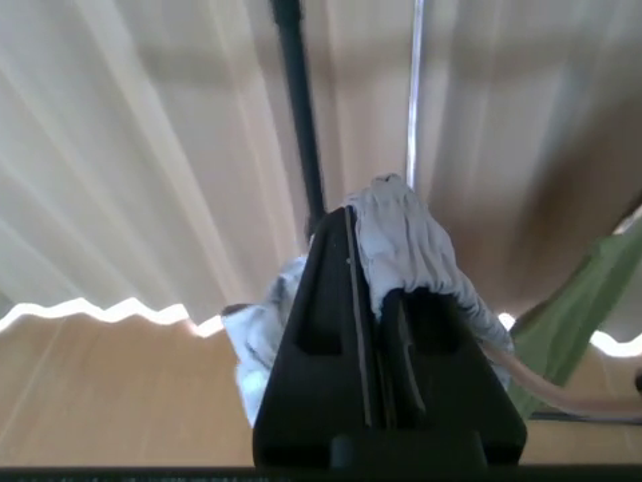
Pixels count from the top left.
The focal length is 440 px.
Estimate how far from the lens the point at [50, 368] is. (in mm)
Estimated at 1361 mm.

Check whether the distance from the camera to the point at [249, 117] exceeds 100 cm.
nope

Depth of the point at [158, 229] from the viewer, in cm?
It's about 96.2 cm away.

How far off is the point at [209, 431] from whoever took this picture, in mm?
Maybe 1186 mm.

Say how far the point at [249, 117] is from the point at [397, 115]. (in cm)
I'd say 22.6 cm.

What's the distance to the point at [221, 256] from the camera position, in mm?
It's about 1012 mm away.

